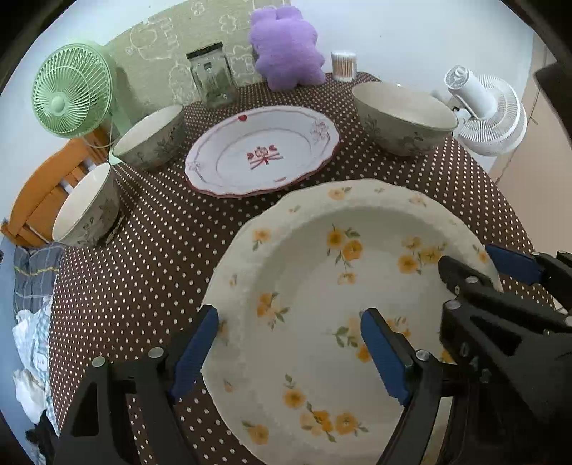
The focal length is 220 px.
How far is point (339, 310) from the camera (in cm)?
13.6
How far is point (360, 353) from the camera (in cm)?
12.1
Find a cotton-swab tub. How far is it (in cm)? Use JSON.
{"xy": [344, 65], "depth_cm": 32.3}
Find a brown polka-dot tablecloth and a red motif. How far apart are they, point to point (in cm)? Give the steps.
Brown polka-dot tablecloth: at (150, 258), depth ≈ 19.4 cm
Red motif: at (263, 154), depth ≈ 23.6 cm
Difference across the image ≈ 16.3 cm
Depth difference = 23.6 - 19.4 = 4.2 cm
Straight-line distance = sqrt(difference across the image^2 + depth difference^2) = sqrt(16.3^2 + 4.2^2) = 16.8 cm
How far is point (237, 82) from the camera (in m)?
0.403
